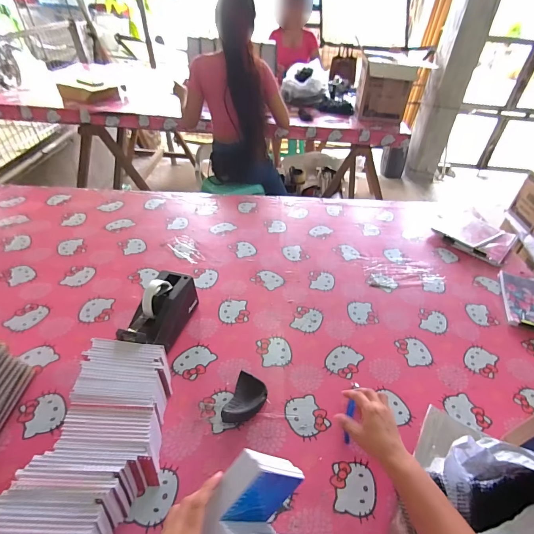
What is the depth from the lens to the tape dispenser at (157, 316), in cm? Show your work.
Edge pixels: (185, 274), (142, 343)
Actual size across the line of sight ≈ 17.5 cm
Size in pixels = √((185 - 142)² + (343 - 274)²) = 81 px
Focal length ≈ 310 px
Distance from the camera = focal length × actual size / size in pixels = 310 × 17.5 / 81 = 67.0 cm
